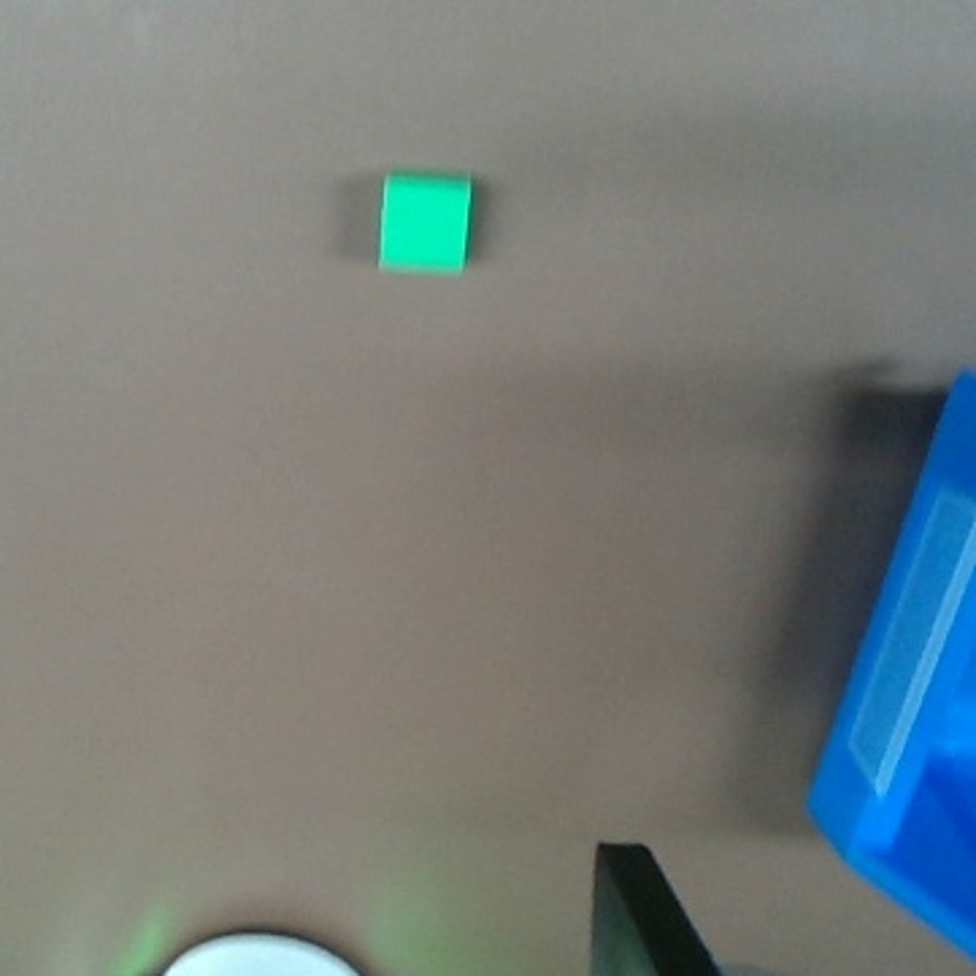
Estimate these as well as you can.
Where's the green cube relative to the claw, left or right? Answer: My answer: right.
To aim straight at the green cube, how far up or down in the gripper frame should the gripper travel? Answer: Looks like 15.6 centimetres up.
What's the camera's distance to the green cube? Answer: Maybe 43.7 centimetres.
